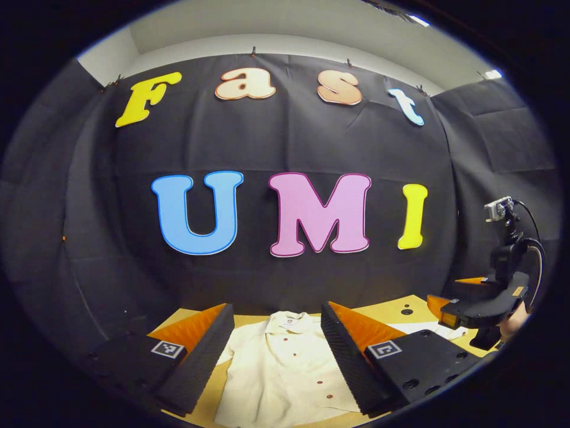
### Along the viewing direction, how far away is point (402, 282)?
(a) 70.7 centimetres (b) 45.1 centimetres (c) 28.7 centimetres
(a)

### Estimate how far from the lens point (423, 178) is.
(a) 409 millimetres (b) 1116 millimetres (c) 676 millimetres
(c)

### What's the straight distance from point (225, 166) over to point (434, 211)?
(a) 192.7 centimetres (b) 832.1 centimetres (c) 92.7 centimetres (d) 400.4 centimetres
(c)

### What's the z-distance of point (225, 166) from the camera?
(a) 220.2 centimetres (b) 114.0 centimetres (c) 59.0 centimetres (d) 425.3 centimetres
(c)

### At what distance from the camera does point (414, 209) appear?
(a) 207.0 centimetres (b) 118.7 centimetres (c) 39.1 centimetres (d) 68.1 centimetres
(d)

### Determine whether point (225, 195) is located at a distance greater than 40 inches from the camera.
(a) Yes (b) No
(b)

